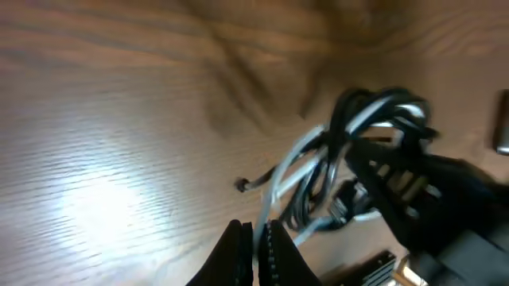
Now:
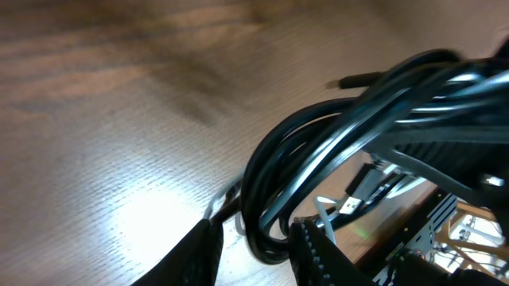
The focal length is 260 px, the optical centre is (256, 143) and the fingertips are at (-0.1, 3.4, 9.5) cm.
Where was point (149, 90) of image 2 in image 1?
[162, 82]
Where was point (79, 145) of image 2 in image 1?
[54, 113]
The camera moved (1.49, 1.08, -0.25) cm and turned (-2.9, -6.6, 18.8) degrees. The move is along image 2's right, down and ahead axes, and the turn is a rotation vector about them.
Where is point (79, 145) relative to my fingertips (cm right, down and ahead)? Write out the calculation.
Match in image 1: (54, 113)
Lens distortion: small
Without the rotation = (54, 113) rotated by (2.9, 6.6, -18.8) degrees = (97, 160)
Parallax in x = 97 - 79 = 18 px
Pixels from centre = 97 - 256 = -159 px
Depth = (focal length * move right - pixels from centre * move ahead) / parallax = (260 * 1.49 - (-159) * (-0.25)) / 18 = (387.4 - 39.75) / 18 = 347.65 / 18 = 19.3 cm
Right of the camera: about -13.3 cm
Down from the camera: about 0.2 cm
Offset = (right, down, depth) - fingertips = (-13.3, 0.2, 19.3) - (-0.1, 3.4, 9.5) = (-13.2, -3.2, 9.8) cm
Between the fingers? no
